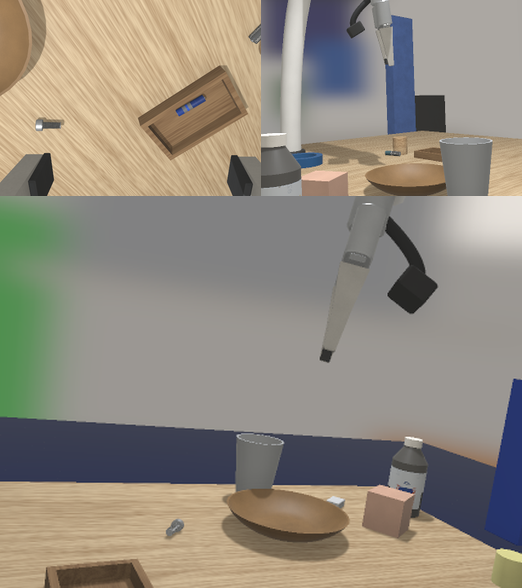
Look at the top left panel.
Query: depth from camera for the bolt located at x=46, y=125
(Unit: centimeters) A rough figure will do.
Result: The bolt located at x=46, y=125 sits about 37 centimeters away.
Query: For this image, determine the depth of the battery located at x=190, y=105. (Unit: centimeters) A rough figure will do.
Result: The depth is 39 centimeters.
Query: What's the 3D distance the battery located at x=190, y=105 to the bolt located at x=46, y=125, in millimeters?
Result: That's roughly 198 millimeters.
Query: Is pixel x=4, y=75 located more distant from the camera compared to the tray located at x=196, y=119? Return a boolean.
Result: false
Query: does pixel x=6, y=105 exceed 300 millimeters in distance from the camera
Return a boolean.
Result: true
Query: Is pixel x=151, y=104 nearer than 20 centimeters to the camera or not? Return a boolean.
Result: false
